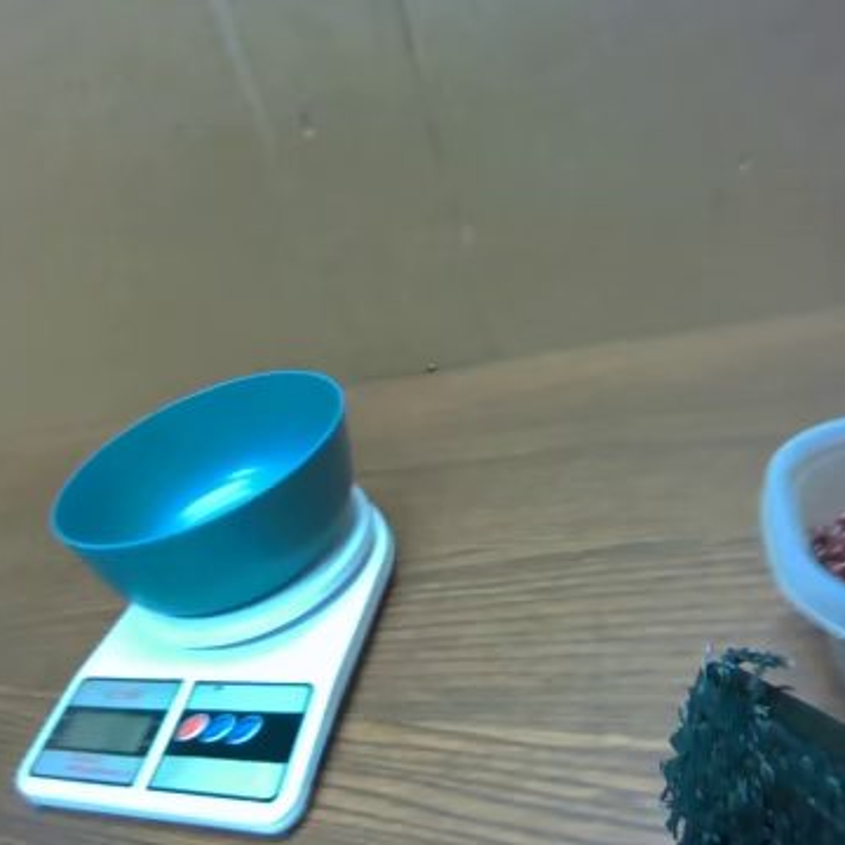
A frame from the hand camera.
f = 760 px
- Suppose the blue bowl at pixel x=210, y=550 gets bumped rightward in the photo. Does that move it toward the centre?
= yes
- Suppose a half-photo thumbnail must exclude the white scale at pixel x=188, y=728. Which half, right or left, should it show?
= right
